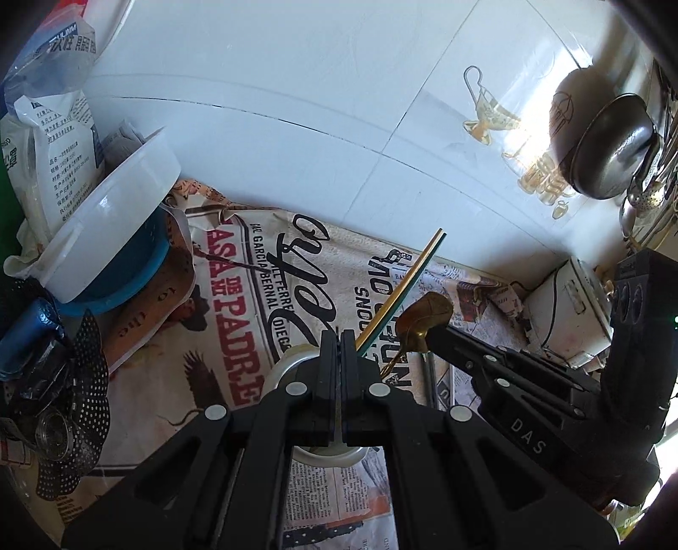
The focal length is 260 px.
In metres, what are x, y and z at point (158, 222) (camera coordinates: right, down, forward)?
(-0.181, -0.050, 0.212)

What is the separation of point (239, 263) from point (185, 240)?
99 millimetres

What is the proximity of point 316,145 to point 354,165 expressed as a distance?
52mm

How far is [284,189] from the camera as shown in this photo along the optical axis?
1.003 feet

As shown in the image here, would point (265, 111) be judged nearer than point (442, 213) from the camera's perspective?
Yes

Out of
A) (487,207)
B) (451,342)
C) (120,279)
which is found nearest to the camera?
(451,342)

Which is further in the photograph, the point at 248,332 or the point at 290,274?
the point at 290,274

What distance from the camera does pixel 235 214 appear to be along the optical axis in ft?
0.92

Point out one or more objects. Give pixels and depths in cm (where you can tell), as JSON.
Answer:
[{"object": "green chopstick", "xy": [407, 287], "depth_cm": 18.1}, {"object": "white cup", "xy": [291, 364]}, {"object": "blue bowl", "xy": [147, 255], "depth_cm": 20.3}, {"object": "white box", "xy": [568, 312]}, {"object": "tiled wall", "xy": [296, 105], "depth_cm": 22.5}, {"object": "dark pan", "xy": [610, 148]}]

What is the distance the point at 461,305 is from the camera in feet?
1.48

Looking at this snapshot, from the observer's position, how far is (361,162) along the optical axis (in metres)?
0.29

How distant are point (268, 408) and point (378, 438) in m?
0.04

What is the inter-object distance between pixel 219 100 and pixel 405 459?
306mm

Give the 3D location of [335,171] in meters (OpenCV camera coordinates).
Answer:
(-0.004, -0.121, 0.295)

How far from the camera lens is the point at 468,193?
331mm

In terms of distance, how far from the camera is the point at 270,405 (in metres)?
0.07

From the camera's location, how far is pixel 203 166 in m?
0.26

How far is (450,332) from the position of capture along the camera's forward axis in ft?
0.48
